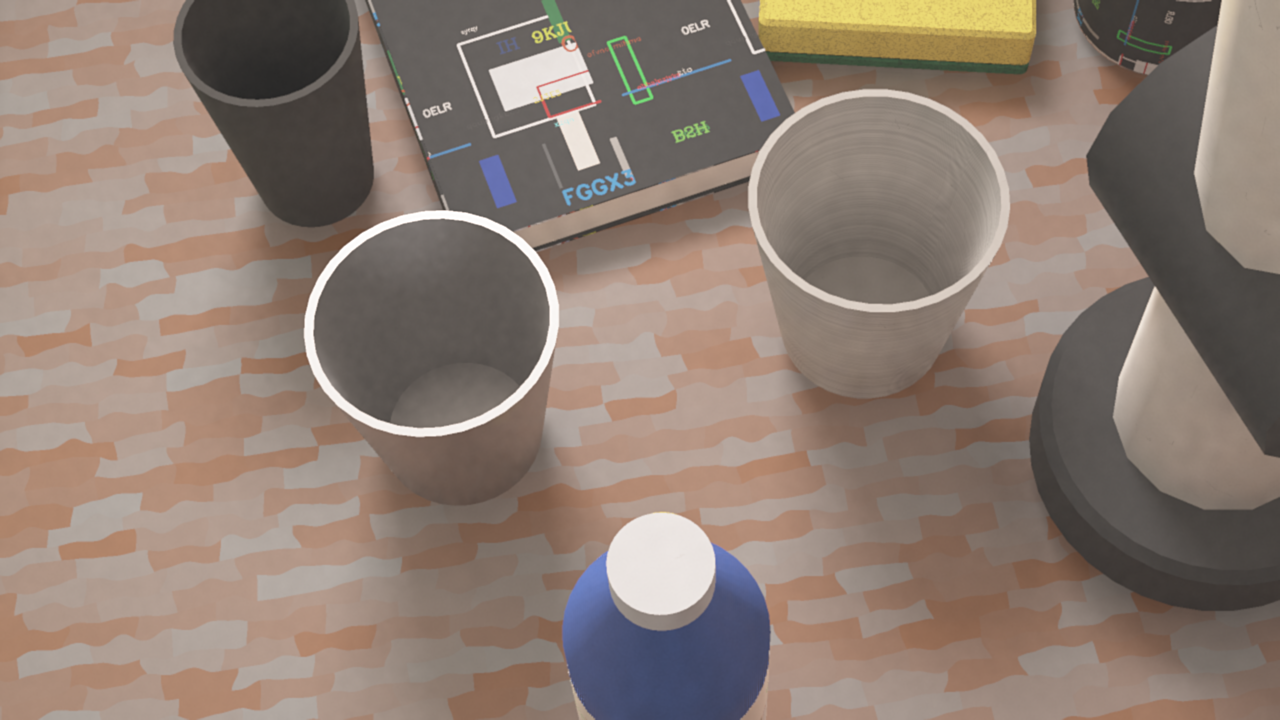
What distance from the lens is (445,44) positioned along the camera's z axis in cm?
83.3

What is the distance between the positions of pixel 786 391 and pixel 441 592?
0.504ft

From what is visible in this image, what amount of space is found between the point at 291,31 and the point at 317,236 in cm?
8.5

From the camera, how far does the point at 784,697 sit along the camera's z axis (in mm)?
723

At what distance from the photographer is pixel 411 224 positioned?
71.4 cm

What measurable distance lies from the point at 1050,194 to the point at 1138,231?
0.207 meters

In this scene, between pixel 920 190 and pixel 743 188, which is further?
pixel 743 188

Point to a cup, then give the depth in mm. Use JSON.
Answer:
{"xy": [439, 350], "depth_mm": 776}

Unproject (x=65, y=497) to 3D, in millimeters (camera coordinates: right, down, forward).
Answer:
(-221, 53, 770)

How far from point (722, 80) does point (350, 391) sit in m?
0.209

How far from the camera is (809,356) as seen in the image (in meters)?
0.753

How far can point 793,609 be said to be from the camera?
738 mm

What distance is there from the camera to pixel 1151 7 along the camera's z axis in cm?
79.6

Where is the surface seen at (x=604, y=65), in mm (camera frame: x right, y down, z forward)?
(-15, -121, 825)

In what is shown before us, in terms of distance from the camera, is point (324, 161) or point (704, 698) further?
point (324, 161)

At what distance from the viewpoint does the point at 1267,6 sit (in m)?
0.466

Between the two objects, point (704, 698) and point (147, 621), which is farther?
point (147, 621)

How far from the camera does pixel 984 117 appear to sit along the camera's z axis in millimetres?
832
